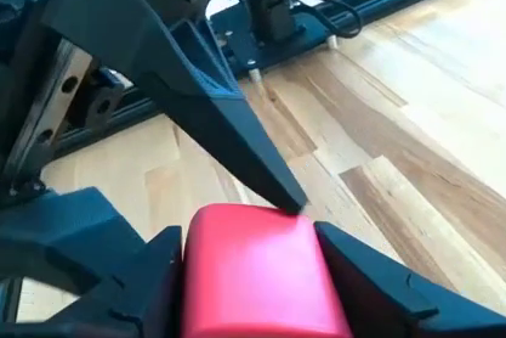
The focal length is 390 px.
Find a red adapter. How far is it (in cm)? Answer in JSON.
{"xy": [266, 336], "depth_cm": 6.7}
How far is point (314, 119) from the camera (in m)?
0.418
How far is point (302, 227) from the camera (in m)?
0.096
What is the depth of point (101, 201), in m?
0.152
